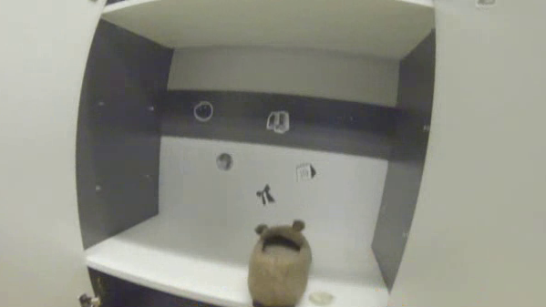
Between the spot at (157, 246) and the spot at (473, 298), the more distant from the lens is the spot at (157, 246).
In camera coordinates, the spot at (185, 248) has a depth of 47.5 cm.
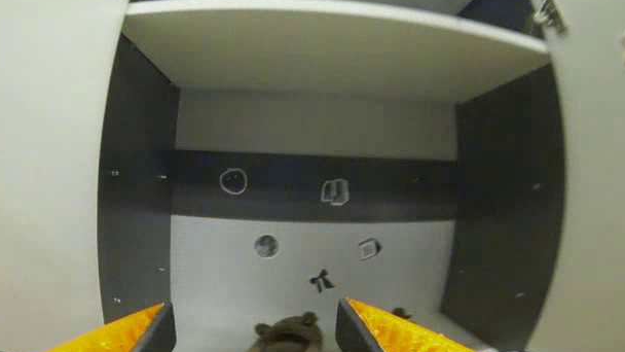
Between the spot at (151, 153) and the spot at (175, 236), the more distant from the lens is the spot at (175, 236).
In camera coordinates, the spot at (542, 119) has a depth of 36.0 cm.
